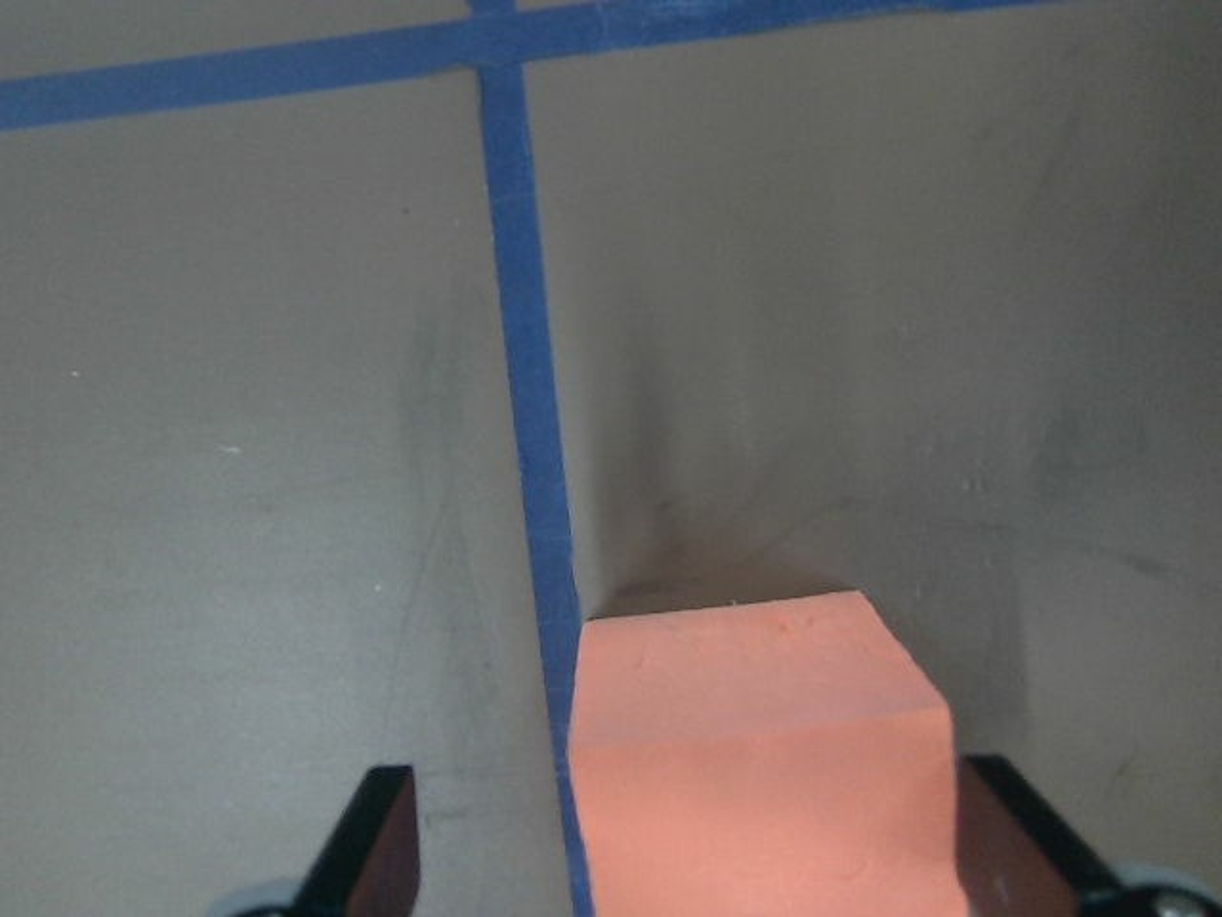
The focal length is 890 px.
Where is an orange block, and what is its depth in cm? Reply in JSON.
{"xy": [760, 749], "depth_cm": 14.2}
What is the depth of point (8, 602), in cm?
20.7
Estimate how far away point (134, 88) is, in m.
0.186
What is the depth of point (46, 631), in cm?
20.8
